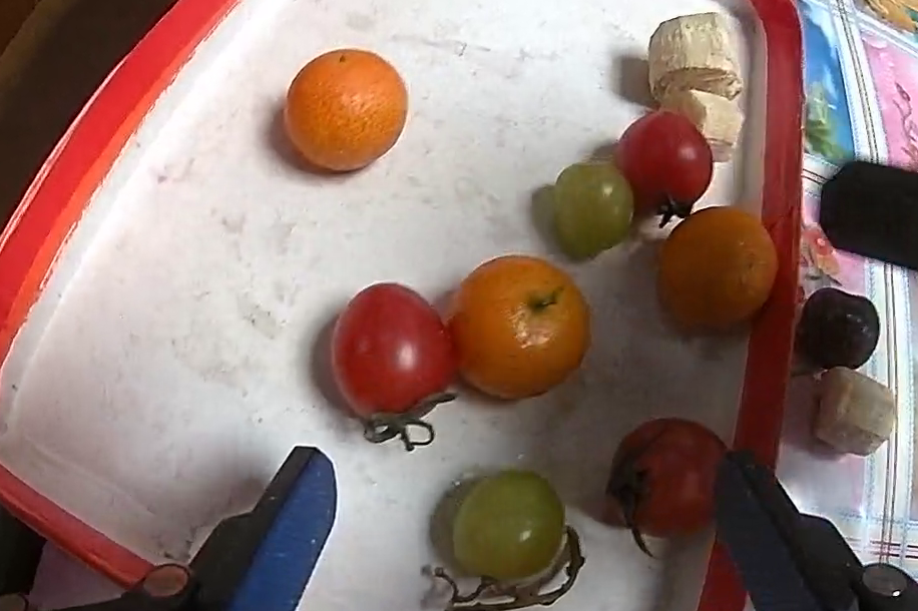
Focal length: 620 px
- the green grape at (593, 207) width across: 0.9 in
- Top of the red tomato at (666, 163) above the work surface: 1.2 in
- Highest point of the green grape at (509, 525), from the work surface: 1.0 in
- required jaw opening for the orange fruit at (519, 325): 1.3 in
